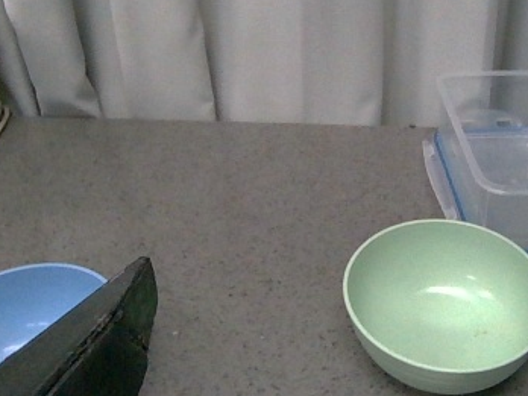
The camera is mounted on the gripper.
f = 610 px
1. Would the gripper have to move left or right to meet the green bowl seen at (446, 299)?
Right.
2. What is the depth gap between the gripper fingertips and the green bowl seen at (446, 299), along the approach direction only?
24.7 centimetres.
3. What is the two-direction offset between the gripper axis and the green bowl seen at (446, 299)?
6.5 centimetres right and 25.4 centimetres down.
